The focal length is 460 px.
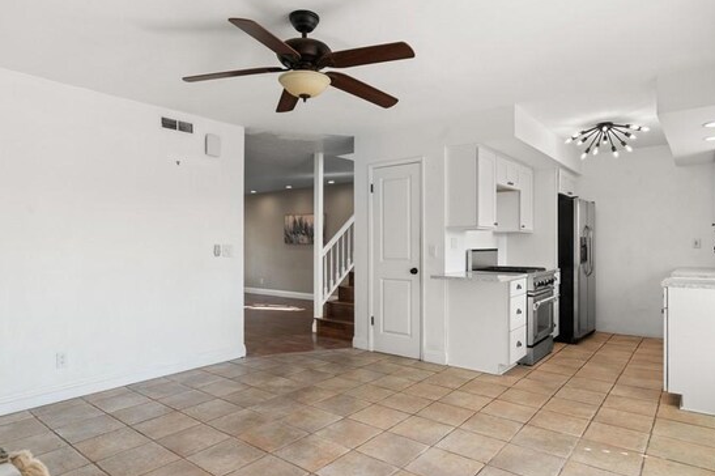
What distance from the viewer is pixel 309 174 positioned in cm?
808

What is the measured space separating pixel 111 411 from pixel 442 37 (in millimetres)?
3324

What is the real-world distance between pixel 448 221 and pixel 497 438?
2222mm

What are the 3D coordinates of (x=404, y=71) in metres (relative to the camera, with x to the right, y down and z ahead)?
(0.33, -1.17, 3.23)

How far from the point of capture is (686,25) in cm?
256

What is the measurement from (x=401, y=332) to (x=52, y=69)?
3.73 m

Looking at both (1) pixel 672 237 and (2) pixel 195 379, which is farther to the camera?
(1) pixel 672 237

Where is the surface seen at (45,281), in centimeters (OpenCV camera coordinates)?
(-230, 32, 336)

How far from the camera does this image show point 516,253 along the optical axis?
581 centimetres

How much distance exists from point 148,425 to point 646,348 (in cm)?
514

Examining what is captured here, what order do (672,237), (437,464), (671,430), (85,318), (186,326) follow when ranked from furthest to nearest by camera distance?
(672,237)
(186,326)
(85,318)
(671,430)
(437,464)

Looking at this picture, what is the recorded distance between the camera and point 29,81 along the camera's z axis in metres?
3.31

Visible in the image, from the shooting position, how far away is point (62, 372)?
3.45 metres

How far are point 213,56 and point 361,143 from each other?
2358 mm

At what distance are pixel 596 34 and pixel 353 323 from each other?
13.1 ft

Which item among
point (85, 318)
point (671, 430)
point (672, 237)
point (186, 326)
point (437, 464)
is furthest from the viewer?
point (672, 237)

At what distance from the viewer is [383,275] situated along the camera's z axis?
4.93 metres

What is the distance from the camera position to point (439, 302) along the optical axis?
4.54 meters

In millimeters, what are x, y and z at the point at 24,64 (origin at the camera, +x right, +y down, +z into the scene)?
(-2271, -1179, 3128)

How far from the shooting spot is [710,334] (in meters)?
3.19

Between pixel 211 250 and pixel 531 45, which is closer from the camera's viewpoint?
pixel 531 45

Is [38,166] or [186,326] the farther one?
[186,326]

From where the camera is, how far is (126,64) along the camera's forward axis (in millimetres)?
3126
